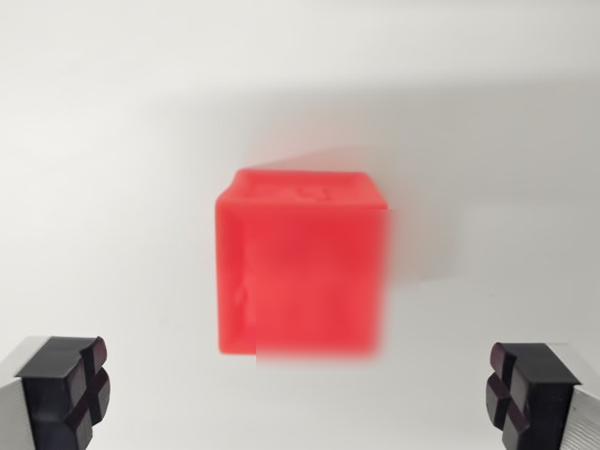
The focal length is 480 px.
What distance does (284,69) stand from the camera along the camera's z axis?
0.186 meters

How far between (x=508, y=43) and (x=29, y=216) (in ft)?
0.665

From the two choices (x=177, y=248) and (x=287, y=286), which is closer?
(x=287, y=286)

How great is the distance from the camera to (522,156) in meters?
0.194

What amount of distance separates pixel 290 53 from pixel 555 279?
0.480 feet

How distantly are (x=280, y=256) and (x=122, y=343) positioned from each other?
0.111m

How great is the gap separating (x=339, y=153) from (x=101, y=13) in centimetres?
10.3

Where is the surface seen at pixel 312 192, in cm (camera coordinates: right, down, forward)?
(0.5, -1.1, 17.0)

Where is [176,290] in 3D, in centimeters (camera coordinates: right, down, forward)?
(-5.4, 2.9, 21.3)

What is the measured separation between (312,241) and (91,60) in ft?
0.371

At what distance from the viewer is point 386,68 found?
0.185 m

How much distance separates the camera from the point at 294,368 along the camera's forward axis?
0.223 metres

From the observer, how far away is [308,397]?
22.7 cm

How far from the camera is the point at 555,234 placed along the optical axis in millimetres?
203

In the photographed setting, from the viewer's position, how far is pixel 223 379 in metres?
0.225

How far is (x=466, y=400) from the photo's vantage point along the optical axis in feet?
0.741

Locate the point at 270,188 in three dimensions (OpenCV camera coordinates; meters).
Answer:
(-0.011, -0.013, 0.175)

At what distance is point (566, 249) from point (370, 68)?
0.371 ft

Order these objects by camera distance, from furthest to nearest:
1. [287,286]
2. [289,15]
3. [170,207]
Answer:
1. [170,207]
2. [289,15]
3. [287,286]

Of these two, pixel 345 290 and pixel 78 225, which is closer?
pixel 345 290

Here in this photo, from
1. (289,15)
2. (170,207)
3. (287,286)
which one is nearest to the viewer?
(287,286)

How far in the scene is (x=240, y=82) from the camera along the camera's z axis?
18.7 cm
